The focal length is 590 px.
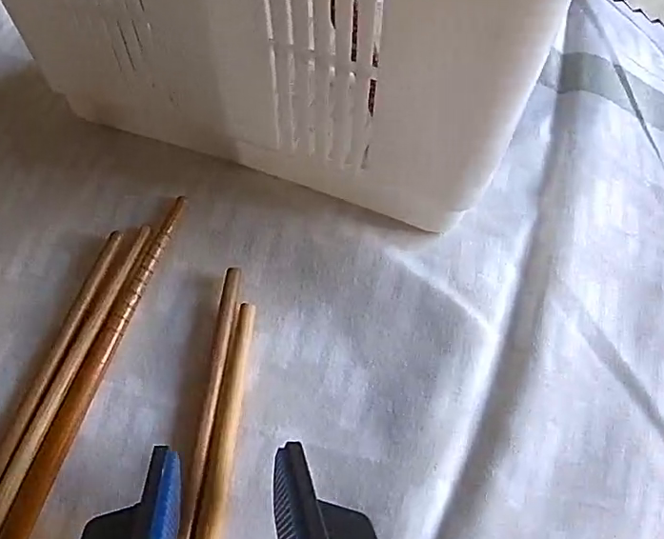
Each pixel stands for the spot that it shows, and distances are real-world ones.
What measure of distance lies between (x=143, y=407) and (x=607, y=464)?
0.404ft

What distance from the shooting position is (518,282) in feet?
0.521

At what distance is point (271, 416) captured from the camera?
0.460 ft

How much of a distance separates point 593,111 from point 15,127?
0.658ft

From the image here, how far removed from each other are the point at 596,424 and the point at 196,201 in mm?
127

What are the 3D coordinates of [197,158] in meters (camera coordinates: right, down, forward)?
(-0.039, -0.034, 0.171)

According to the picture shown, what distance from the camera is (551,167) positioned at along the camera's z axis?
0.176 m

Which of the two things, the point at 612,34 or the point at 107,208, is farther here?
the point at 612,34

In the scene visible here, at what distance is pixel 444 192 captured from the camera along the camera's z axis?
141mm

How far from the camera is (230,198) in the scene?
165mm

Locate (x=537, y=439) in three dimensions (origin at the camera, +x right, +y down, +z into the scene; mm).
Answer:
(54, 42, 140)

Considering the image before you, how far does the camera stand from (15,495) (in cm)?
12.4

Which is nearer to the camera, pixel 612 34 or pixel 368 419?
pixel 368 419

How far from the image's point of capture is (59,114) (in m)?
0.179

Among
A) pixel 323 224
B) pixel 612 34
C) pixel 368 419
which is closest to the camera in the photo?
pixel 368 419

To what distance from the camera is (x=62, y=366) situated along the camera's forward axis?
5.46 inches

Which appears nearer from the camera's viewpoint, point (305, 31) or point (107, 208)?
point (305, 31)

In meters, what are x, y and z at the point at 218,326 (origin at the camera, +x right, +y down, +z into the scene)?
(-0.029, 0.014, 0.146)

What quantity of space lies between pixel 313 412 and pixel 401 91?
78 mm

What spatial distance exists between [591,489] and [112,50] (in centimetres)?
16.7

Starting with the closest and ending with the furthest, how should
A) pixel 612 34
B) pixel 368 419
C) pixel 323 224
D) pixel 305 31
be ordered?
pixel 305 31, pixel 368 419, pixel 323 224, pixel 612 34

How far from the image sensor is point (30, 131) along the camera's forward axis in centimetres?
17.6

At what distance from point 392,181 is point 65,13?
0.303 feet
